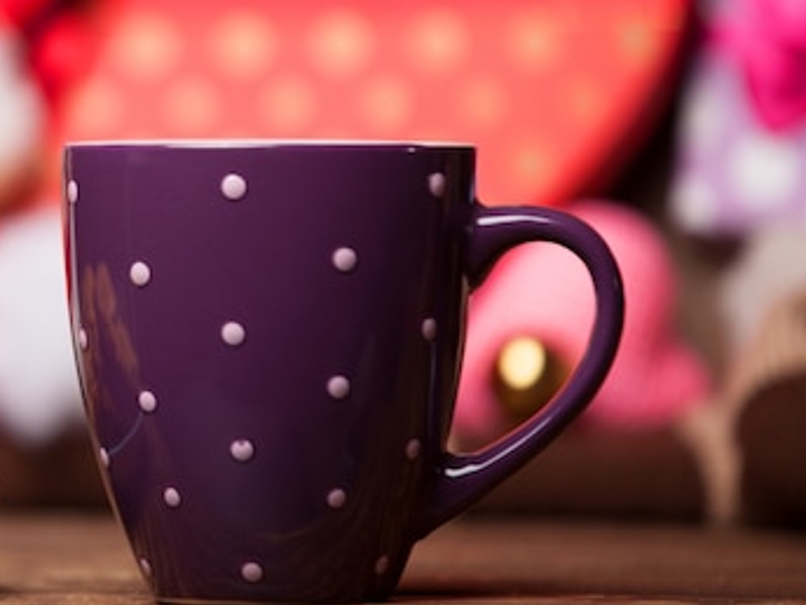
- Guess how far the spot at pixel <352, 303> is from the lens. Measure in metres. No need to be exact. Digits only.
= 0.73
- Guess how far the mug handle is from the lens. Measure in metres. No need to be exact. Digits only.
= 0.74
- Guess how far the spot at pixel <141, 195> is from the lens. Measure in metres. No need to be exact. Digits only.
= 0.74
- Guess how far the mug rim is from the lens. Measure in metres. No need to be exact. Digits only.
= 0.73
